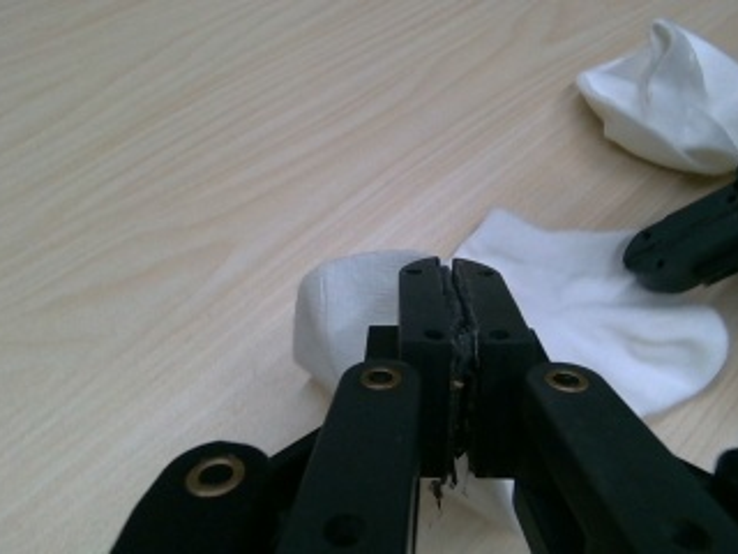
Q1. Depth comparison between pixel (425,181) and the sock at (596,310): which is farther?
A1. Pixel (425,181).

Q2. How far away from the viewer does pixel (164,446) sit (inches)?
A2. 6.2 in.

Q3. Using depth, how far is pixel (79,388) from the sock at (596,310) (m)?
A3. 0.176 m.

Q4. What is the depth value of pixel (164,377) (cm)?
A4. 16.9 cm.

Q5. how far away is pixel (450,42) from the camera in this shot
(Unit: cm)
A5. 26.5 cm.

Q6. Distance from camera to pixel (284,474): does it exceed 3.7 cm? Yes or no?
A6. Yes.

